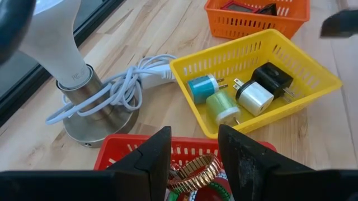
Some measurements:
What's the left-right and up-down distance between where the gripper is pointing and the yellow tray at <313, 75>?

Right 5.7 inches, then up 0.5 inches.

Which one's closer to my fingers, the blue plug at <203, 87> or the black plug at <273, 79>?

The blue plug.

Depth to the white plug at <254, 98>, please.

8.5 inches.

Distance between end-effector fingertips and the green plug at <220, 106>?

4.1 inches.

